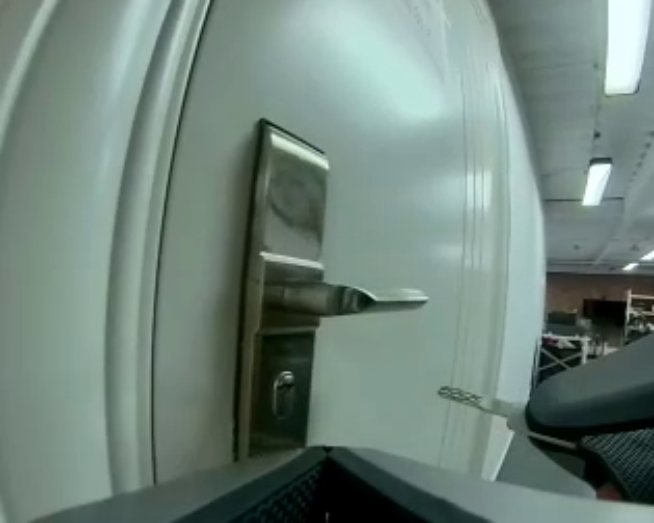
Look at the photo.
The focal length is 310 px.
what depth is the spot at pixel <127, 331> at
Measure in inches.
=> 5.7
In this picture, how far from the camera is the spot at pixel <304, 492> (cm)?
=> 8.0
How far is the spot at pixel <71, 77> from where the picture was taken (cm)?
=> 11.7
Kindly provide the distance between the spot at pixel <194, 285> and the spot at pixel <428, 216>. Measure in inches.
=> 14.1
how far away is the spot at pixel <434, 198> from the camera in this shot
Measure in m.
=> 0.466
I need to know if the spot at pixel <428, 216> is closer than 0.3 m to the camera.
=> nope
